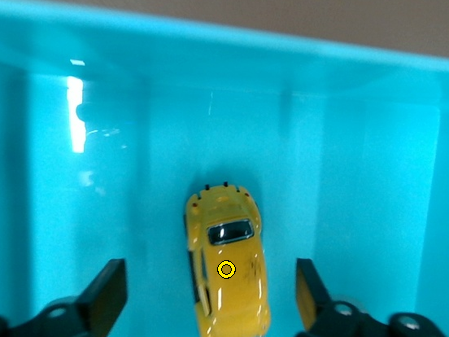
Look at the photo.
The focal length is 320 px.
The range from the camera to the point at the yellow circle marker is 15.7 cm.
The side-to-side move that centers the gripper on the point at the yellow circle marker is 0.8 cm to the right.
